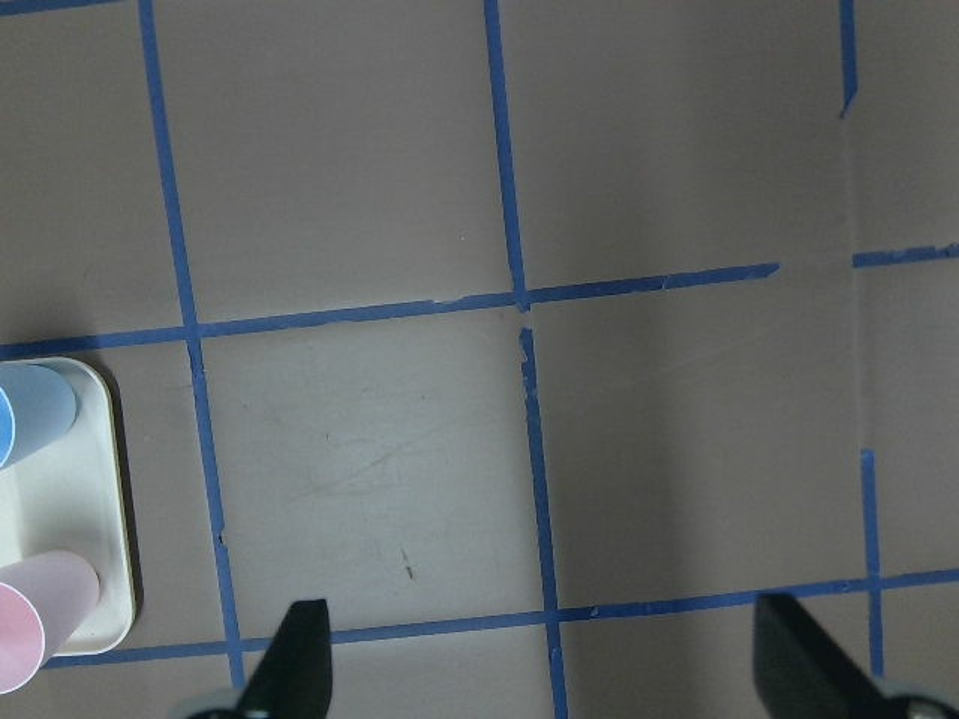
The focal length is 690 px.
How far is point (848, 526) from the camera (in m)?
0.514
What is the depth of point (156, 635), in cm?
52.5
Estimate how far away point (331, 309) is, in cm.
50.2
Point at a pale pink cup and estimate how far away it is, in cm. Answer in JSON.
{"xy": [48, 590], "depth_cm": 45.6}
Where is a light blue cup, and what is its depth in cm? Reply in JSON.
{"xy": [38, 400], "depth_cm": 45.6}
